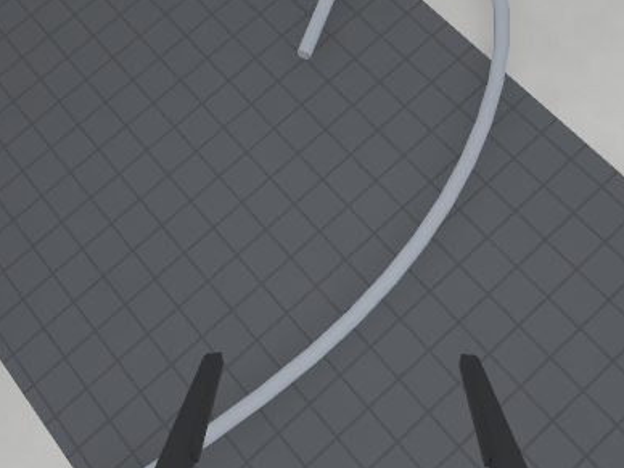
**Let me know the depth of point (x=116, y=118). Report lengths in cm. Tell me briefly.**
Point (x=116, y=118) sits about 20 cm away.

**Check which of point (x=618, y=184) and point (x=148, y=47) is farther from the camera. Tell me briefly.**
Point (x=148, y=47) lies farther out.

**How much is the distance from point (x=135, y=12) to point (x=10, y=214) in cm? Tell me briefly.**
approx 10 cm

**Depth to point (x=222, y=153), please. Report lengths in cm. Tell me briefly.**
About 19 cm.

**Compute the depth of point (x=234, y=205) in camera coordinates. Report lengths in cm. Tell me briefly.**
The camera is 19 cm from point (x=234, y=205).

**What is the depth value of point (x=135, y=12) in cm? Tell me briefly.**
I'd estimate 21 cm.

